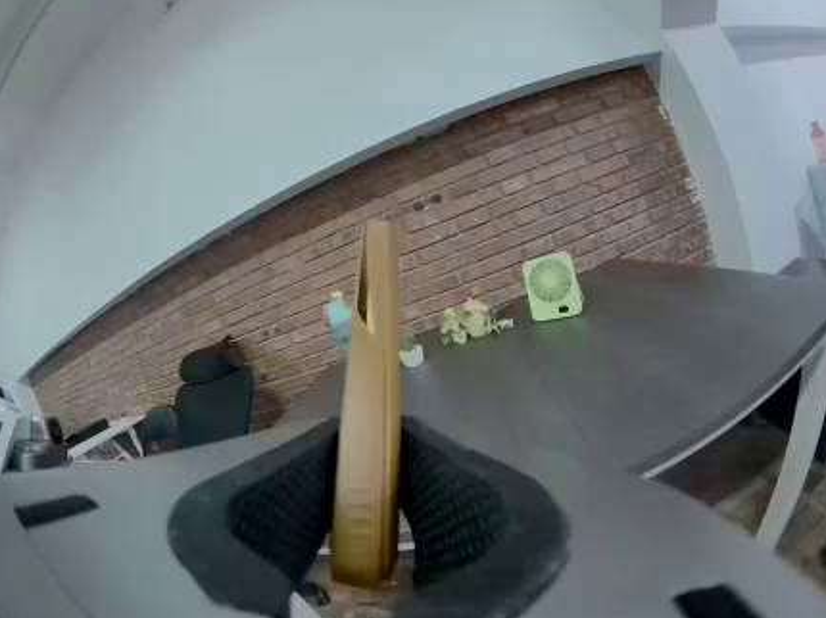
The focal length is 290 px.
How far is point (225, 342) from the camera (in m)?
1.126
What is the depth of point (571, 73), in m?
0.763
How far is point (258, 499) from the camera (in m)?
0.057
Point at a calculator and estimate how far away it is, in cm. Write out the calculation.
Location: (367, 413)
Edge pixels: (343, 403), (401, 406)
Size in pixels = √((401 − 343)² + (406 − 403)²) = 58 px
Real size ≈ 1.9 cm
Depth = focal length × real size / size in pixels = 290 × 1.9 / 58 = 9.5 cm
